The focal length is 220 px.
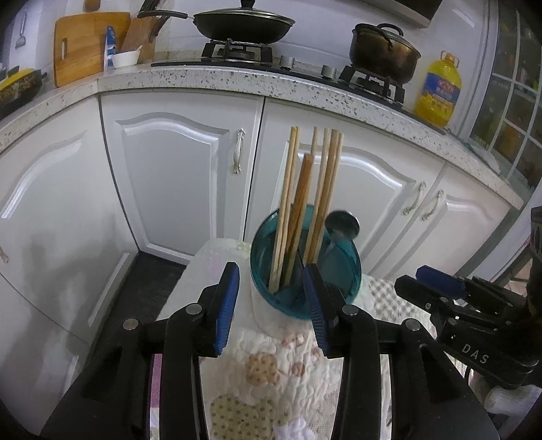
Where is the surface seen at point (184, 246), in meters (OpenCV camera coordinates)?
(-0.307, 0.096, 0.723)

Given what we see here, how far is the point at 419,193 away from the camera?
17.35 inches

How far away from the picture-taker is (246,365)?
0.734ft

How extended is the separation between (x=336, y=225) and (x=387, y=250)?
0.47 meters

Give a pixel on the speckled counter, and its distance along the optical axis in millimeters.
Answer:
[237,78], 321 millimeters

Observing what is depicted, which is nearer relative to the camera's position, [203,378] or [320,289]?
[320,289]

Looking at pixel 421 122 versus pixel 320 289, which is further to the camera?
pixel 421 122

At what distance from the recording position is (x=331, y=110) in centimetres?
34.2

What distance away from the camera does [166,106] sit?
384 millimetres

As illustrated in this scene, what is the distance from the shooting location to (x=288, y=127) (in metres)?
0.40

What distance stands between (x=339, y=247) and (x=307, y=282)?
0.15 meters

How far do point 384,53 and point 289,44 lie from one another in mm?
454

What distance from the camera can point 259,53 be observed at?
21.49 inches

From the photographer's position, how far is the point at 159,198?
577mm

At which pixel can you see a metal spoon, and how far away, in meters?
[341, 224], 0.226 meters

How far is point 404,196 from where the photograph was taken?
18.27 inches

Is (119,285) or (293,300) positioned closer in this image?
(293,300)

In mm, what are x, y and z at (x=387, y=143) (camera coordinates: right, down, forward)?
(244, -160, 382)

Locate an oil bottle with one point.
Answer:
(437, 91)

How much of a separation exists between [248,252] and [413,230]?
0.49m
